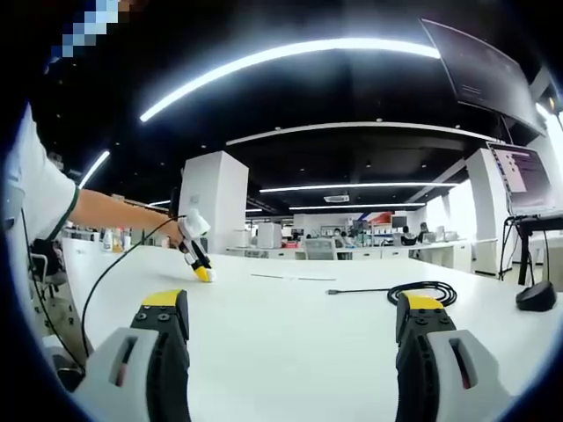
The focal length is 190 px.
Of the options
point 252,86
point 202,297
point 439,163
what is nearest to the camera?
point 202,297

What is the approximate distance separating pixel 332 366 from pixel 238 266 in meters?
0.78

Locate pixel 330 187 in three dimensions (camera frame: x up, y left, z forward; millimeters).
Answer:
(769, -1113, 5215)

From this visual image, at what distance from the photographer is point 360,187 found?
507.1 cm

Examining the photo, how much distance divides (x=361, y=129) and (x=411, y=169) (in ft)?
7.14

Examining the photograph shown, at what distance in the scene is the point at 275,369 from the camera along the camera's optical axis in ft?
0.42

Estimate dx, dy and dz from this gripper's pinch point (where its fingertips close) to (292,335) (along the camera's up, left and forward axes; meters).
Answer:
(-0.101, 0.010, 0.076)

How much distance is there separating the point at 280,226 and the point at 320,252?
0.96 m

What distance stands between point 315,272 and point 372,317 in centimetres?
46.8

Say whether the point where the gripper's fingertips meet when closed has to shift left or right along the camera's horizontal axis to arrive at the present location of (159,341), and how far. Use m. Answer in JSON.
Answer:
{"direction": "left", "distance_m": 0.061}

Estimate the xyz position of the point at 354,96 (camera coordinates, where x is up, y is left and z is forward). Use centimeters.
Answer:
(170.9, -91.5, 216.9)

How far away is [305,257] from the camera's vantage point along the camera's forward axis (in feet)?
8.20

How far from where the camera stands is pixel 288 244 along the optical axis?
10.837ft

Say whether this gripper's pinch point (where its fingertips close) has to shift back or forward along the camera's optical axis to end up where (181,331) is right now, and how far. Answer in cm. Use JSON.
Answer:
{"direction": "back", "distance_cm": 6.5}

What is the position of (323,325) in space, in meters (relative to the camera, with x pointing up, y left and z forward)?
(-0.162, -0.046, 0.232)

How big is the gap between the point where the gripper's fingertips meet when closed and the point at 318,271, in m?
0.66

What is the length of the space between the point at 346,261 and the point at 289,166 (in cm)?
347.8

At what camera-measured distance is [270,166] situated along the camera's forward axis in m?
4.25

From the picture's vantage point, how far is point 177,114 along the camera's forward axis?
2.30 meters

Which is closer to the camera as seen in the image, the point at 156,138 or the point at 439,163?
the point at 156,138

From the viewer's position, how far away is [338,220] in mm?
5467

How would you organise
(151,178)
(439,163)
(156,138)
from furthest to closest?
1. (151,178)
2. (439,163)
3. (156,138)

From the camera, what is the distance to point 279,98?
7.534ft

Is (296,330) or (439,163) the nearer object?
(296,330)

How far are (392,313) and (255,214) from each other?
539.7 cm

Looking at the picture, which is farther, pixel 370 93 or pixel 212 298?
pixel 370 93

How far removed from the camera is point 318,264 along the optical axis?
97.6 cm
